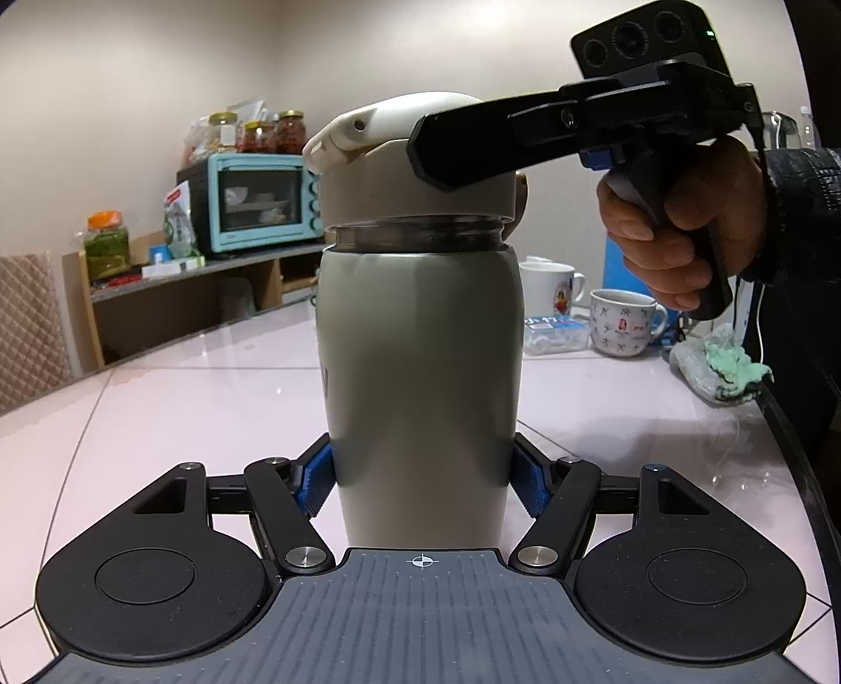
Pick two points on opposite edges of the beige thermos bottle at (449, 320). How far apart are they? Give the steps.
Real span ≈ 5.6 cm
Endpoints: (317, 330), (522, 315)
Span in pixels = √((522 - 317)² + (330 - 315)²) = 206 px
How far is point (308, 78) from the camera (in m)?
1.18
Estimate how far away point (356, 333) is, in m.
0.10
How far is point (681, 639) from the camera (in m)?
0.04
